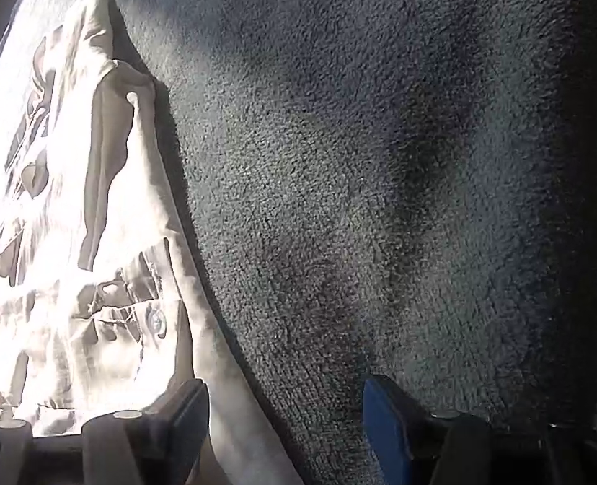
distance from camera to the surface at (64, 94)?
Approximately 36.7 centimetres
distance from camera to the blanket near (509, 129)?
Approximately 11.9 centimetres
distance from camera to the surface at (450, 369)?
Approximately 12.3 centimetres
